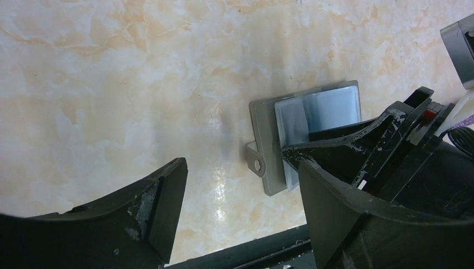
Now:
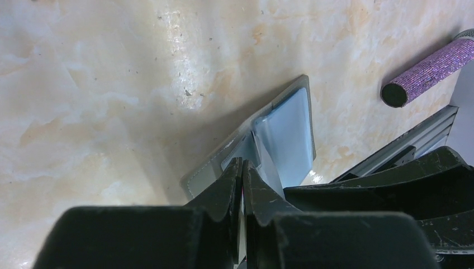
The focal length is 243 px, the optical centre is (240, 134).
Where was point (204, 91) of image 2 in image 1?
[299, 79]
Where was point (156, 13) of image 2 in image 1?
[283, 29]
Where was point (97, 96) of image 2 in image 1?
[249, 61]
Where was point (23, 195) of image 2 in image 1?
[201, 105]
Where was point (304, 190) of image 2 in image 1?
moved
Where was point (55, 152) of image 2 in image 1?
[222, 86]
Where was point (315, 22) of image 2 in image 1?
[363, 59]
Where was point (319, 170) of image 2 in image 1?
hidden
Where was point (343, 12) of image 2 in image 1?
[380, 58]
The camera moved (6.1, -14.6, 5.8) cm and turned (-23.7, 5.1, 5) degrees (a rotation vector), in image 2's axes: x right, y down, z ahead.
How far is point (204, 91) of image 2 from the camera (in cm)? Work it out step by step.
In image 1: (299, 79)
Lens distortion: small
With the camera's turn undone = (299, 79) rotated by (23.7, -5.1, -5) degrees = (275, -48)
Disparity in y = -48 - 91 = -139 px
Pixels from centre = -48 - 134 = -182 px
Depth = (focal length * move down - pixels from centre * move ahead) / disparity = (243 * (-14.6) - (-182) * 5.8) / (-139) = (-3547.8 - (-1055.6)) / (-139) = -2492.2 / (-139) = 17.9 cm
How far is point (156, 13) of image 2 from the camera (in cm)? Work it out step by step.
In image 1: (283, 29)
Lens distortion: small
With the camera's turn undone = (283, 29) rotated by (23.7, -5.1, -5) degrees = (254, -129)
Disparity in y = -129 - 13 = -142 px
Pixels from centre = -129 - 134 = -263 px
Depth = (focal length * move down - pixels from centre * move ahead) / disparity = (243 * (-14.6) - (-263) * 5.8) / (-142) = (-3547.8 - (-1525.4)) / (-142) = -2022.4 / (-142) = 14.2 cm
